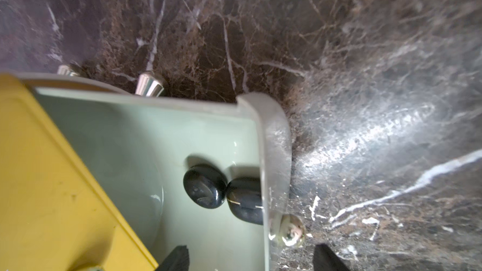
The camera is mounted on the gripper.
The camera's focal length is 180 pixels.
left or right of the gripper, the black earphone case at pixel (205, 187)?
Measured against the claw, the black earphone case at pixel (205, 187) lies left.

What is the remaining forward travel for the fingers to reach the black earphone case at pixel (205, 187)?
The fingertips would draw level with the black earphone case at pixel (205, 187) after a forward move of 8 cm.

